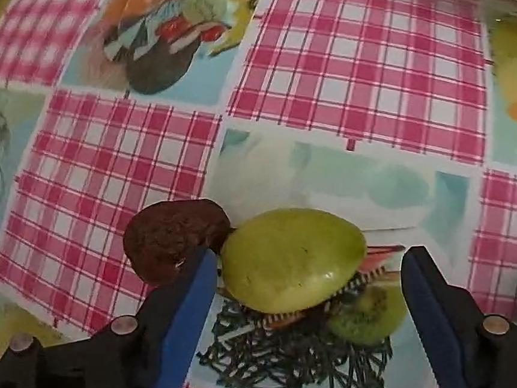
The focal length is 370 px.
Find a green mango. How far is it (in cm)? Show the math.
Location: (285, 259)
Endpoints: (290, 209), (297, 310)
Size in the image = sqrt((297 - 290)^2 + (310 - 209)^2) = 101 px
Real size ≈ 3.3 cm
Distance from the camera = focal length * real size / size in the image = 370 * 3.3 / 101 = 12.1 cm
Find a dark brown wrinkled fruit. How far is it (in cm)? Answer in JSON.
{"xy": [162, 234], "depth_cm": 12.4}
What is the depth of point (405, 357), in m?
0.125
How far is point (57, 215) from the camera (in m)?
0.153
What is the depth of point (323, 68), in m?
0.166
